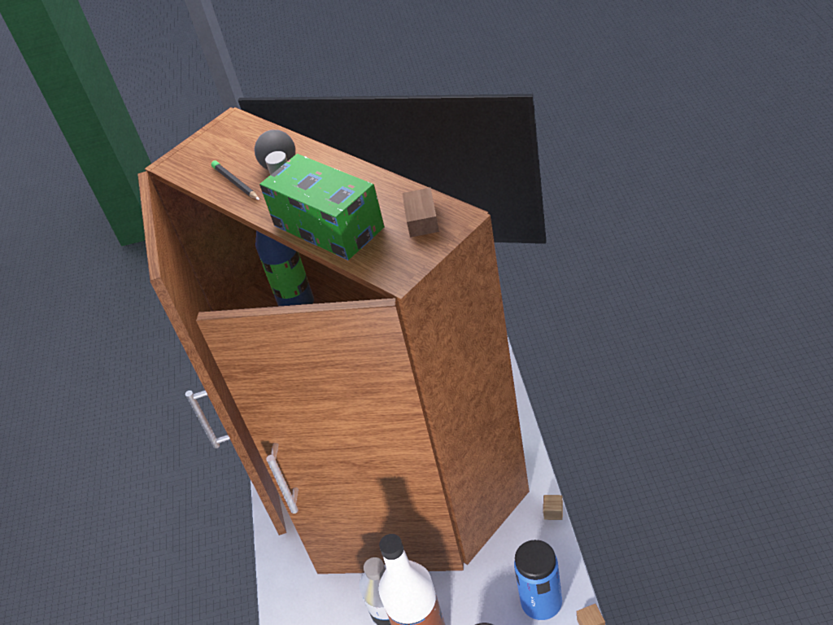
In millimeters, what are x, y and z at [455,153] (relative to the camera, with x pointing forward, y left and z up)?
(1765, -71, 294)

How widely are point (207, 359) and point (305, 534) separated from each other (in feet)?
1.07

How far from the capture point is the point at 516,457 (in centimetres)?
153.6

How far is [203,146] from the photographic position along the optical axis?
140.5 centimetres

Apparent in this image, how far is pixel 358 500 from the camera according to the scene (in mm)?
1414

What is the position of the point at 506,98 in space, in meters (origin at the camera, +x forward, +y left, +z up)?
(1.652, -0.156, 0.371)

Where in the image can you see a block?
[420,212]

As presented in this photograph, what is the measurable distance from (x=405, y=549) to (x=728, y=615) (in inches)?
43.01

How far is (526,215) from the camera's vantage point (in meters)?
1.84

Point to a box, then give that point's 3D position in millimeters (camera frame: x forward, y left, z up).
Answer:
(323, 206), at (1144, 112, 127)

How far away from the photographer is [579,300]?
3007 mm

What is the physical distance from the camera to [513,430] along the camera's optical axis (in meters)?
1.49

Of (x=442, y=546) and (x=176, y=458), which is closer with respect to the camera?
(x=442, y=546)

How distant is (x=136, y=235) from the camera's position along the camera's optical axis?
3555 mm

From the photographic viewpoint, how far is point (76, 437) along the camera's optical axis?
295.5 cm

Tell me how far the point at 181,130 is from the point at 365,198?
10.257 ft

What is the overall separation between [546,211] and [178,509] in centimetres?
157.3

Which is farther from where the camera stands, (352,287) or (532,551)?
(352,287)

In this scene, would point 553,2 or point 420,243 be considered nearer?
point 420,243
